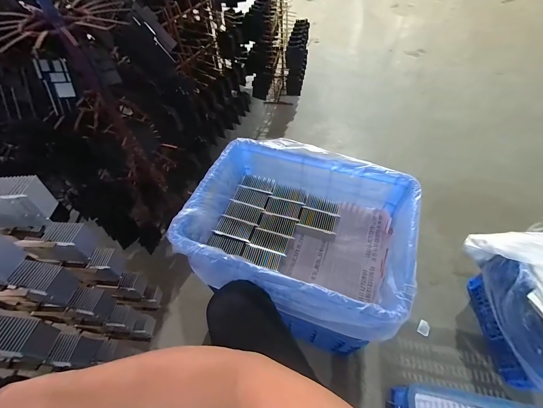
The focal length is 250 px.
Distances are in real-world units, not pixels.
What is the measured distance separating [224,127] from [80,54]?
2.563 ft

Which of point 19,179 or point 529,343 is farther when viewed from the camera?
point 529,343

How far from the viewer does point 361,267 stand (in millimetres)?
654

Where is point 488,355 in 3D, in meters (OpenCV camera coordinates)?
(0.691, 0.481, 0.802)

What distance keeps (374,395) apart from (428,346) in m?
0.240

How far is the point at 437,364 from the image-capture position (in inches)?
31.04

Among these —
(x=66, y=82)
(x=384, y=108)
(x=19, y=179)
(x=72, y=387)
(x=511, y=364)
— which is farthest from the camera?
(x=384, y=108)

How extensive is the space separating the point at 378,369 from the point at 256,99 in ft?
5.108

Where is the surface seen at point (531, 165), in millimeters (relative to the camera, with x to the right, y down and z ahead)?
(1094, -160, 1061)

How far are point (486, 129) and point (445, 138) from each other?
18.4 cm

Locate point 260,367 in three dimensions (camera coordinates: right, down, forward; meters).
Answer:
(-0.011, 0.166, 0.257)

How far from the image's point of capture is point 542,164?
3.425ft

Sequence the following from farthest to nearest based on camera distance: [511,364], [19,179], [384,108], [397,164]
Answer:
[384,108] > [397,164] > [511,364] > [19,179]

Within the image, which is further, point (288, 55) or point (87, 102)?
point (288, 55)

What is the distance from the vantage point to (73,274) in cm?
53.9

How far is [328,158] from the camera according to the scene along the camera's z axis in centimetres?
62.2

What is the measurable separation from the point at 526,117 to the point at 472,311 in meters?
1.199

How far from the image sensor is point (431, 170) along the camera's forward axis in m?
1.260

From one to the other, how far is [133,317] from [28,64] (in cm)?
63.5

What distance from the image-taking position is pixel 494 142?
1200 millimetres

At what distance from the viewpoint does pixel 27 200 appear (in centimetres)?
38.8

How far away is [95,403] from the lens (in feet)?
0.828

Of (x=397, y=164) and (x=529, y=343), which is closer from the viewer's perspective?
(x=529, y=343)
